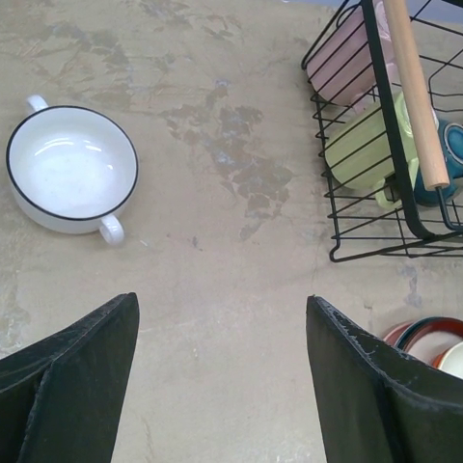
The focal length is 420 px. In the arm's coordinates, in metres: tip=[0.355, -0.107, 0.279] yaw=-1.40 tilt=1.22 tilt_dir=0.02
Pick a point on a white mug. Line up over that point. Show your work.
White mug: pixel (72, 166)
Spot straight below the gripper: (118, 351)
Error right in the picture ~ -0.064 m
Error up in the picture ~ 0.167 m
Picture right, in the arm's axes = (cos(yaw), sin(yaw)) = (cos(-1.40), sin(-1.40)) = (0.170, -0.985)
Picture up, in the arm's axes = (-sin(yaw), cos(yaw)) = (0.985, 0.170)
Move = error right * picture right + error up * picture up = -0.064 * (0.170, -0.985) + 0.167 * (0.985, 0.170) = (0.154, 0.091) m
Target = tip + move = (0.355, -0.107) + (0.154, 0.091) = (0.509, -0.016) m
Length of the move = sqrt(0.154**2 + 0.091**2) = 0.179 m
Lined up before the move (within 0.02 m)? 0.179 >= 0.02, so no
